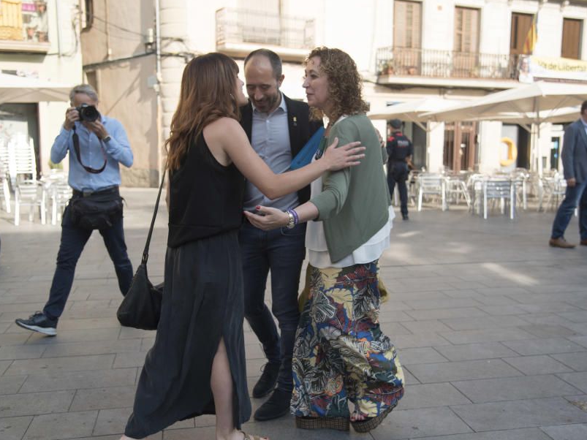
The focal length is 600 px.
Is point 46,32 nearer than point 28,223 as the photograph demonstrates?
No

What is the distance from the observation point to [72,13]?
60.9 ft

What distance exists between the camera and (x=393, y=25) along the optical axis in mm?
21894

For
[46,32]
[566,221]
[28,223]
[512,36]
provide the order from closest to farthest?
[566,221] → [28,223] → [46,32] → [512,36]

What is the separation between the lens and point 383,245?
2776mm

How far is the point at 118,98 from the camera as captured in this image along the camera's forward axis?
20.2 m

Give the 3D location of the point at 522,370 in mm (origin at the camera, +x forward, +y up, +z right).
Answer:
(3650, -910, 1379)

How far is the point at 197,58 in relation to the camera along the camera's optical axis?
2.37 m

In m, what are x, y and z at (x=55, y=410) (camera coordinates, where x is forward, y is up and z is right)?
(3.10, -0.98, -1.23)

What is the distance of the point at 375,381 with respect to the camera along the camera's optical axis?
2.73m

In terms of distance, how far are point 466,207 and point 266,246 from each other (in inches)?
460

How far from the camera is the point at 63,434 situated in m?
2.85

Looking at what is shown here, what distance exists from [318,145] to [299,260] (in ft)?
1.94

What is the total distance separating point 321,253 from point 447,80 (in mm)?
20944

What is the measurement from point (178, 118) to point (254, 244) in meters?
0.82

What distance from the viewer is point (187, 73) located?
2.39m

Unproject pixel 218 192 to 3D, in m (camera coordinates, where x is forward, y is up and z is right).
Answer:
(2.38, 0.11, -0.30)

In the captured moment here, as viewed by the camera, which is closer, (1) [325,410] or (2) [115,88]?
(1) [325,410]

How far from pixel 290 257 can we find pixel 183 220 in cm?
74

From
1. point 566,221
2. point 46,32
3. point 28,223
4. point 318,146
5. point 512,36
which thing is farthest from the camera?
point 512,36

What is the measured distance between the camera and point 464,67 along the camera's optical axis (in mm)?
22788

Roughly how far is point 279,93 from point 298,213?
85 centimetres

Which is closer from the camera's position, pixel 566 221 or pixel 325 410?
pixel 325 410
